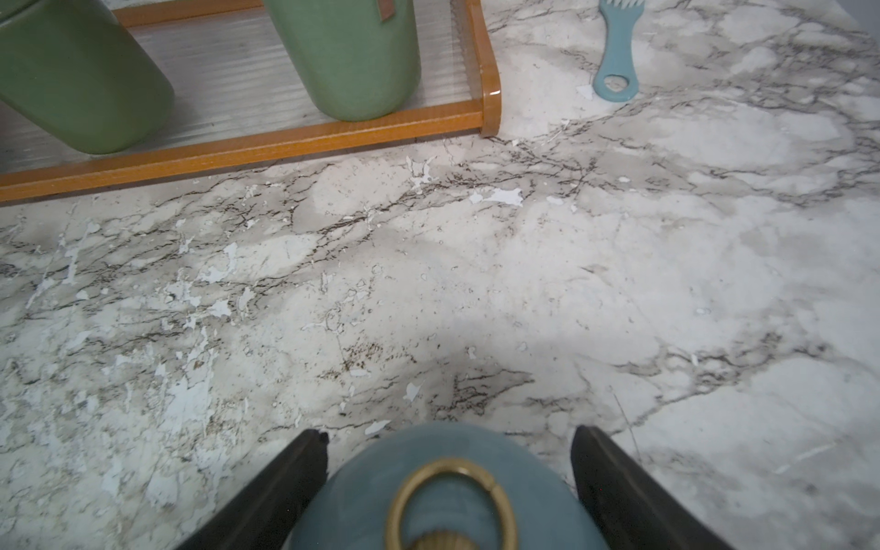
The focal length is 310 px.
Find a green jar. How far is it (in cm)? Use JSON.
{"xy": [353, 52], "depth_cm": 15.9}
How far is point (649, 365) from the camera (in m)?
0.149
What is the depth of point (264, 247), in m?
0.189
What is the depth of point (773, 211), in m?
0.176
